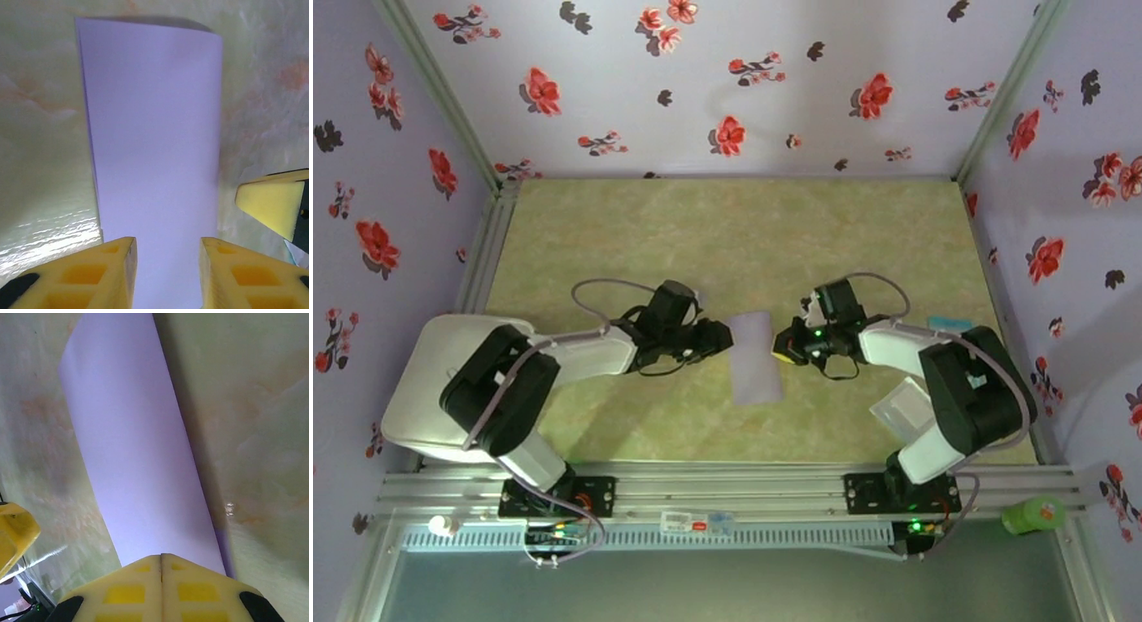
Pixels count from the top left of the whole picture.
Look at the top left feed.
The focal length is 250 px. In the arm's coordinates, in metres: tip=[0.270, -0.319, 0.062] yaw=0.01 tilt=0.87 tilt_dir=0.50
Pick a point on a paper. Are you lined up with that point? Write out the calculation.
Paper: at (152, 128)
Spot straight below the gripper: (101, 203)
Error right in the image ≈ 0.033 m
Error up in the image ≈ 0.037 m
Image right, in the arm's axes = (cos(yaw), sin(yaw)) = (cos(0.01), sin(0.01)) = (1.000, 0.010)
Image up, in the arm's axes = (-sin(yaw), cos(yaw)) = (-0.010, 1.000)
Move = error right × image right + error up × image up = 0.033 × (1.000, 0.010) + 0.037 × (-0.010, 1.000) = (0.033, 0.037) m
Target = tip + move = (0.270, -0.319) + (0.033, 0.037) = (0.303, -0.282) m
Distance to move = √(0.033² + 0.037²) = 0.050 m
Lined up (within 0.02 m)? 0.050 ≥ 0.02, so no
